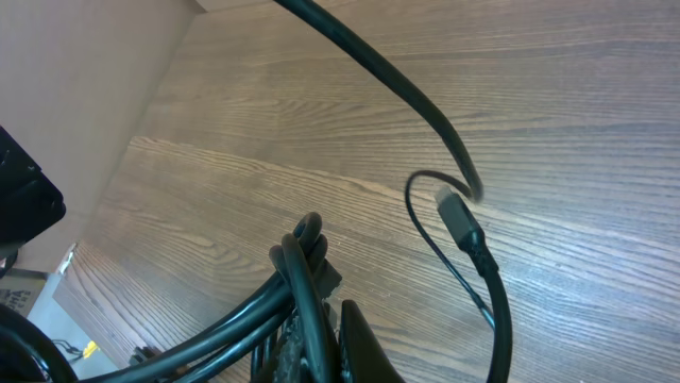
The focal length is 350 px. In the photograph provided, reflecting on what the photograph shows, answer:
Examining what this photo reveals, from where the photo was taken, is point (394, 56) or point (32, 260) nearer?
point (394, 56)

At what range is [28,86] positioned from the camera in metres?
0.723

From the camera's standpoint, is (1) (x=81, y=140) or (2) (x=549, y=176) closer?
(2) (x=549, y=176)

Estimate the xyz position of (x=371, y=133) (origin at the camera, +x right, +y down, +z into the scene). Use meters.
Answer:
(0.051, -0.083, 0.511)

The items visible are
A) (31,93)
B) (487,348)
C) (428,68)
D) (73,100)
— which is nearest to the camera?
(487,348)

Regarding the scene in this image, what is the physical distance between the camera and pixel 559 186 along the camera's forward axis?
14.35 inches

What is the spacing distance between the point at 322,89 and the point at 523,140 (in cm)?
33.1

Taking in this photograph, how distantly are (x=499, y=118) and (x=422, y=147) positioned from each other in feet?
0.327

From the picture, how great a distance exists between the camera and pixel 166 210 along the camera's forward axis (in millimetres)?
700

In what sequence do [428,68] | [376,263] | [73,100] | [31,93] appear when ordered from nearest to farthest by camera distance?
1. [376,263]
2. [428,68]
3. [31,93]
4. [73,100]

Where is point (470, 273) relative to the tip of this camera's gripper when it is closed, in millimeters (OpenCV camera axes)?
(146, 58, 283)

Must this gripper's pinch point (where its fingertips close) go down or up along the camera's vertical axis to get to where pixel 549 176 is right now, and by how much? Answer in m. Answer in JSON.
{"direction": "up", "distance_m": 0.050}

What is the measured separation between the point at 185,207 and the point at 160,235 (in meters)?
0.077

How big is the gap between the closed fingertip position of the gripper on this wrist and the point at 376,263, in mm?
349

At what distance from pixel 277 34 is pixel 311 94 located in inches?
8.38

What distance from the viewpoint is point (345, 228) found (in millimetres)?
475

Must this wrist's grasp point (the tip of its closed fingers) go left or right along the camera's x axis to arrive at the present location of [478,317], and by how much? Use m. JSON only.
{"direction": "right", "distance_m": 0.148}

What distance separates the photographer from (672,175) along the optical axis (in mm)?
322

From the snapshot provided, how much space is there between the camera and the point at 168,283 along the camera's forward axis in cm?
62.0

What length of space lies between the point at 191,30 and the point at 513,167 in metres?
0.900

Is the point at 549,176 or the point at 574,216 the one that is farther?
the point at 549,176

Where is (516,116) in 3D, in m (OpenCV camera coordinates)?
(0.217, -0.088, 0.413)

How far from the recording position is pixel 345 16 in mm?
633

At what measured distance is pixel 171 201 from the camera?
70.2 cm

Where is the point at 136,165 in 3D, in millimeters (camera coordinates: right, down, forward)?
(-483, -58, 826)

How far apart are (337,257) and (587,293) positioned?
27.6 cm

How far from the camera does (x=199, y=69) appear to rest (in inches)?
32.87
